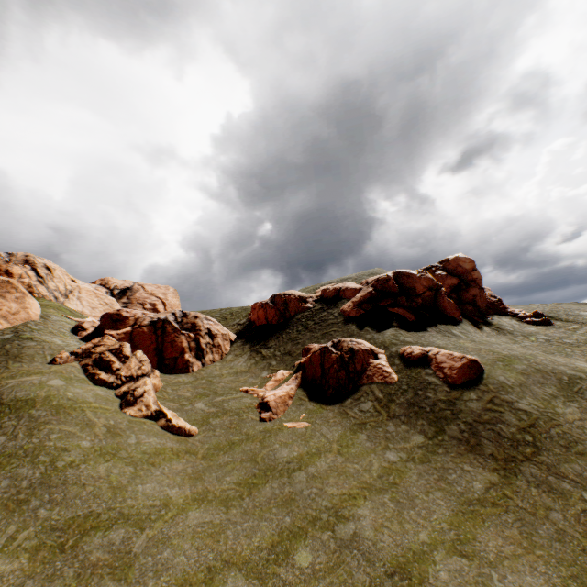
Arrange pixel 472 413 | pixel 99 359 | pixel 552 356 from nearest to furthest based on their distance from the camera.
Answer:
pixel 472 413 < pixel 99 359 < pixel 552 356

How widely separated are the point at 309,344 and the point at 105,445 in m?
15.5

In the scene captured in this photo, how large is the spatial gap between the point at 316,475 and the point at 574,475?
35.5 feet

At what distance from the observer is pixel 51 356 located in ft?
65.7

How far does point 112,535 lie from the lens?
33.2 feet

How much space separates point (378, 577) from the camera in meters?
9.20

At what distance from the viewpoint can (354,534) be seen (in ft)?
35.1

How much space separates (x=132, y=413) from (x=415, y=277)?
26123 millimetres

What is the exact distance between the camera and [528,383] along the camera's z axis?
17766 mm

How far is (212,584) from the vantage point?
29.8ft

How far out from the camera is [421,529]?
426 inches

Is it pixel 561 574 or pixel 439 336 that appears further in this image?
pixel 439 336

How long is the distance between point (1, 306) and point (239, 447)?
23.5 metres

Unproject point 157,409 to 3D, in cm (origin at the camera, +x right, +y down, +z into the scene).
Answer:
(-813, 692, 1752)

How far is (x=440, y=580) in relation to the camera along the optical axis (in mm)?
9039

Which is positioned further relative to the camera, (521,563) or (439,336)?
(439,336)

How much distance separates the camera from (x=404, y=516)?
11383 millimetres

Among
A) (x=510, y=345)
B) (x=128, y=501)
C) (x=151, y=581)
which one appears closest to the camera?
(x=151, y=581)

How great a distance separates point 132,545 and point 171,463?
408 cm

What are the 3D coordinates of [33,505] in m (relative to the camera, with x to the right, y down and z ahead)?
(-9.30, 7.59, 10.49)

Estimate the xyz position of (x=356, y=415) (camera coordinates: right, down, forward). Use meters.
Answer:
(3.84, 7.43, 17.95)

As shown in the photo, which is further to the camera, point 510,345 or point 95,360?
point 510,345

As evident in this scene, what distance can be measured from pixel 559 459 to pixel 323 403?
38.8 ft
